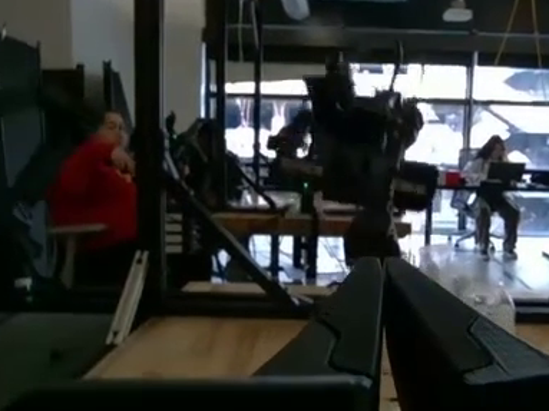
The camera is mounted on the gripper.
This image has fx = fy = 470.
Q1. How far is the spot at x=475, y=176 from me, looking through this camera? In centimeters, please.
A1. 355.5 cm

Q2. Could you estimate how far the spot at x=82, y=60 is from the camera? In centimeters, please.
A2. 386.9 cm

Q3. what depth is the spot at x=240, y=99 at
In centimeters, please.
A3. 397.1 cm

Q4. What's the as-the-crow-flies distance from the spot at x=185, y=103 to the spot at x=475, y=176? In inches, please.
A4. 93.9 in

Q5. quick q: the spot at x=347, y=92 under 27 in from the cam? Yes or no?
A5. yes

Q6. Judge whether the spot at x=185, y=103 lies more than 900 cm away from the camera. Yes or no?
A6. no

